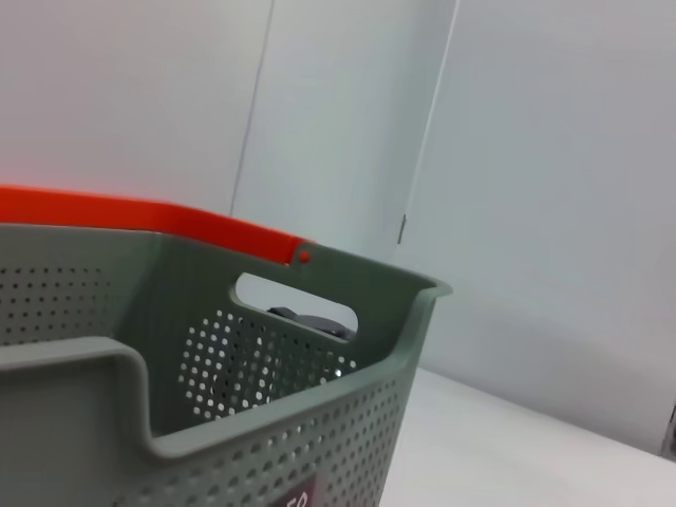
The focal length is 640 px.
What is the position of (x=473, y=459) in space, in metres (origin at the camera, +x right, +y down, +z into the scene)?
(0.139, 0.197, 0.630)

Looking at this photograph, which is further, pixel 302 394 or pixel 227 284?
pixel 227 284

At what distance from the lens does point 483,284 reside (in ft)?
2.882

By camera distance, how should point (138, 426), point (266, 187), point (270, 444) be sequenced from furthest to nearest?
point (266, 187) → point (270, 444) → point (138, 426)

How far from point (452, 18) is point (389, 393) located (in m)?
0.667

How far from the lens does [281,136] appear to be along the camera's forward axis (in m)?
0.637

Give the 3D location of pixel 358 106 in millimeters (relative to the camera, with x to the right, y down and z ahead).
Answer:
(32, -175, 747)

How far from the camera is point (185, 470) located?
209 millimetres

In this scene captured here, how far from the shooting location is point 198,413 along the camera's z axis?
517mm

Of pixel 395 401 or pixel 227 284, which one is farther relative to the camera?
pixel 227 284

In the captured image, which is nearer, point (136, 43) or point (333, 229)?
point (136, 43)

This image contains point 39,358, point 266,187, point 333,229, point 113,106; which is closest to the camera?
point 39,358

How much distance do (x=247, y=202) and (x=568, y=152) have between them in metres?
0.442

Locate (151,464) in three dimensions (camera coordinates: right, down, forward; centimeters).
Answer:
(-5.3, 6.1, 19.3)

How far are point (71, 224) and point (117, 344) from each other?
12.26 inches

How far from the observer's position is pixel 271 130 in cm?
62.2

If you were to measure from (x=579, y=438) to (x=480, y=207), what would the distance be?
0.316 m

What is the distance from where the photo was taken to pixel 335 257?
0.457m

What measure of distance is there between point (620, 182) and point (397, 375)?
570mm

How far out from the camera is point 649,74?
0.781m

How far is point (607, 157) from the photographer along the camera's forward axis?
2.641 ft

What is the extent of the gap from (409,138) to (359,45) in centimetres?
19.7

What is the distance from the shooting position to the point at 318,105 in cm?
67.7
